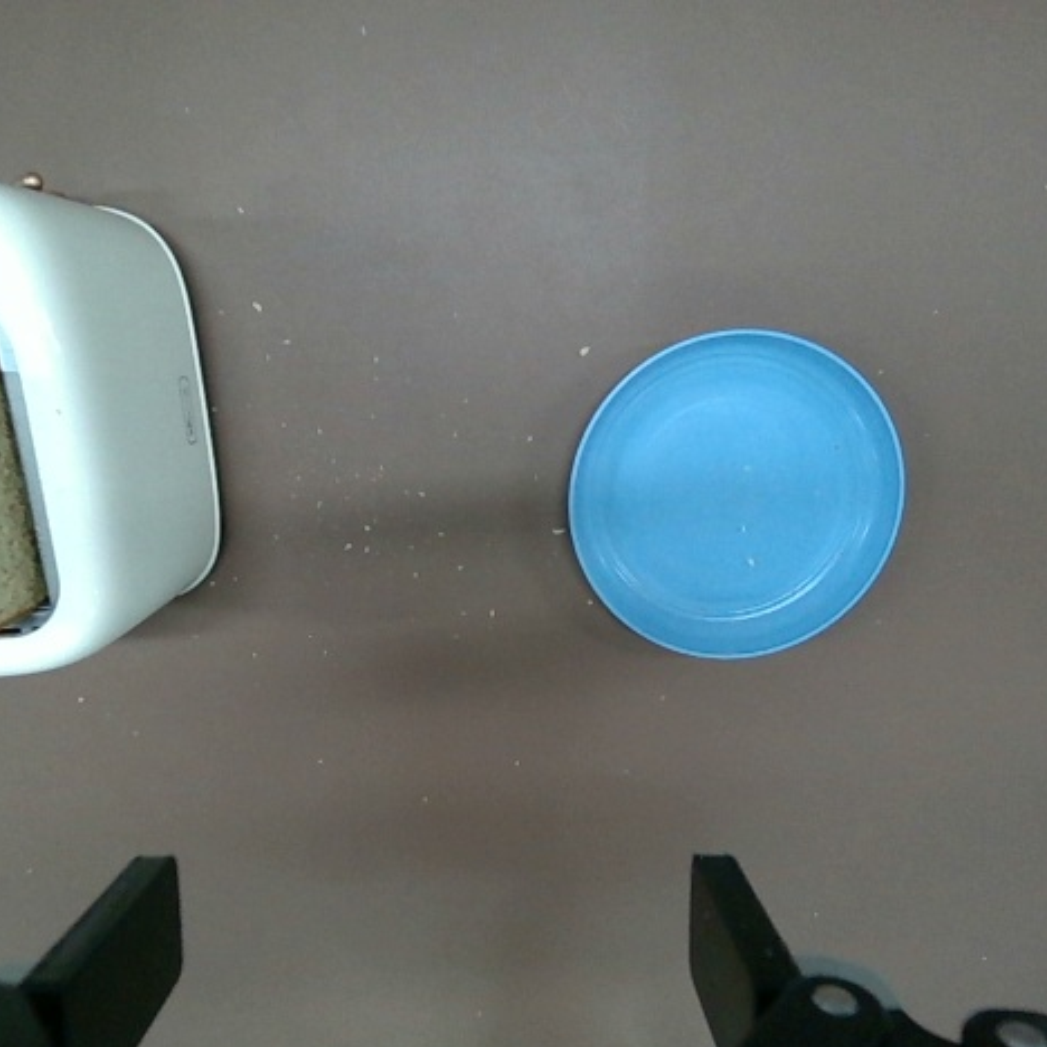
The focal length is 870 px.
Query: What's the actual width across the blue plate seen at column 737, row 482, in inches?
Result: Measured across, the blue plate seen at column 737, row 482 comes to 7.8 inches.
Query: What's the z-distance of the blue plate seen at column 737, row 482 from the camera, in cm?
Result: From the lens, the blue plate seen at column 737, row 482 is about 53.0 centimeters away.
